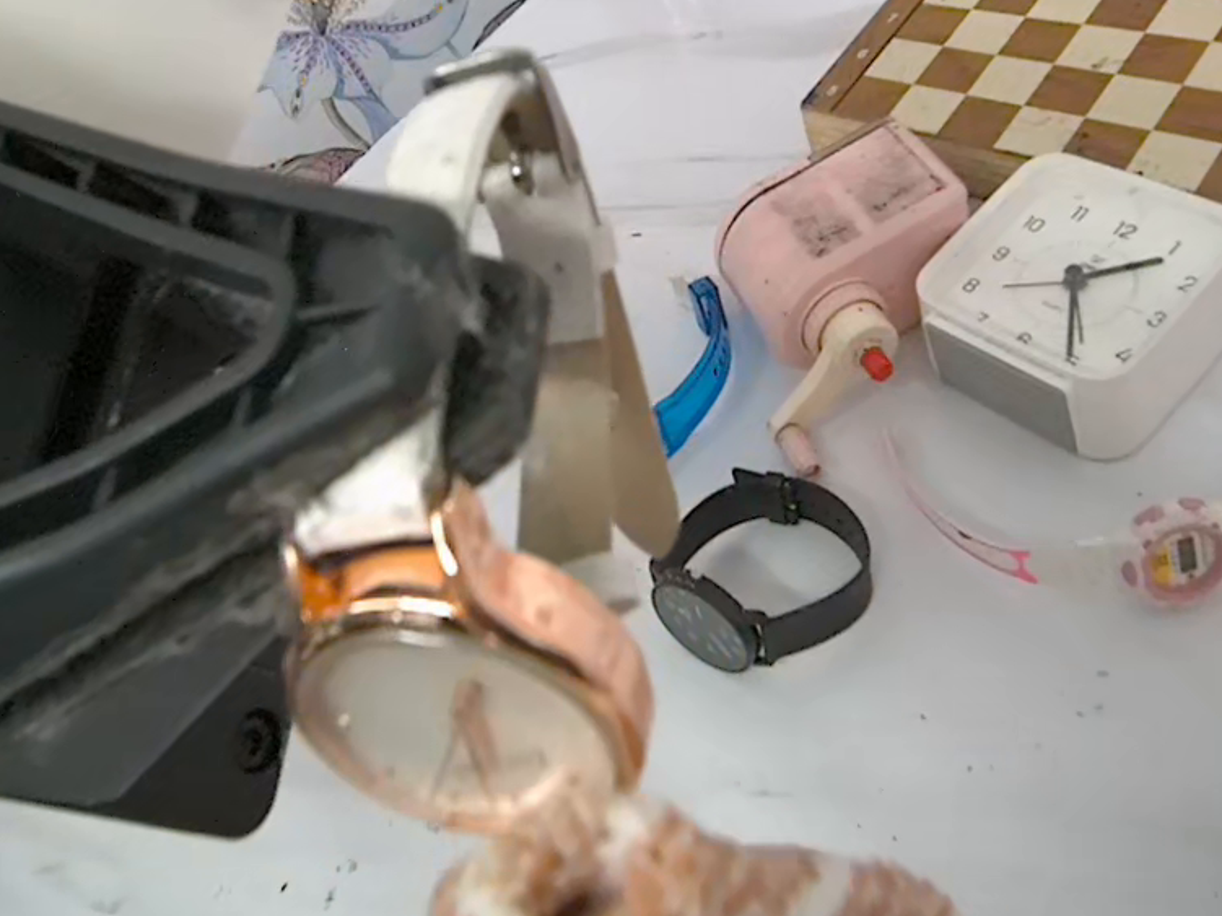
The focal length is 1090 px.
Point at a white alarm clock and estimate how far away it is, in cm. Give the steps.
Pixel: (1082, 292)
Edges: (1016, 422), (1143, 178)
Span in pixels = √((1143 − 1016)² + (422 − 178)²) = 275 px
Real span ≈ 9.5 cm
Depth = focal length × real span / span in pixels = 1090 × 9.5 / 275 = 37.7 cm
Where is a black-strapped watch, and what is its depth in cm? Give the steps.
Pixel: (736, 638)
Edges: (680, 645), (846, 503)
Span in pixels = √((846 − 680)² + (645 − 503)²) = 218 px
Real span ≈ 7.6 cm
Depth = focal length × real span / span in pixels = 1090 × 7.6 / 218 = 38.0 cm
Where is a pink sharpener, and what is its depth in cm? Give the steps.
Pixel: (833, 238)
Edges: (735, 210), (898, 335)
Span in pixels = √((898 − 735)² + (335 − 210)²) = 205 px
Real span ≈ 7.9 cm
Depth = focal length × real span / span in pixels = 1090 × 7.9 / 205 = 42.0 cm
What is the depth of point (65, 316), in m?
0.114
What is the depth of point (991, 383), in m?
0.393
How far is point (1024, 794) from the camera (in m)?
0.320
